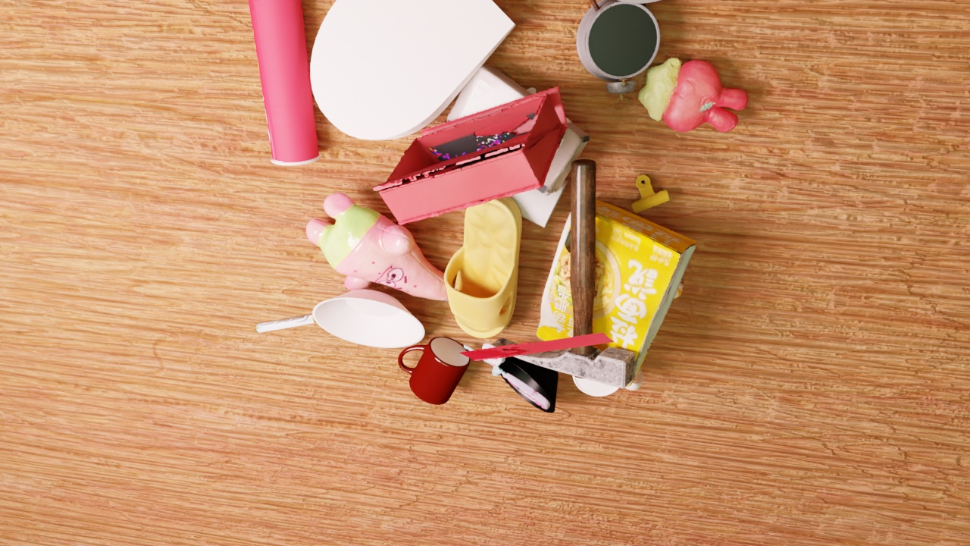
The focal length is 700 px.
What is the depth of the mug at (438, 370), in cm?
111.6
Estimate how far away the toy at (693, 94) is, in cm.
89.2
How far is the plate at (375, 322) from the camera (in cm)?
108.5
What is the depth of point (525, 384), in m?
1.064
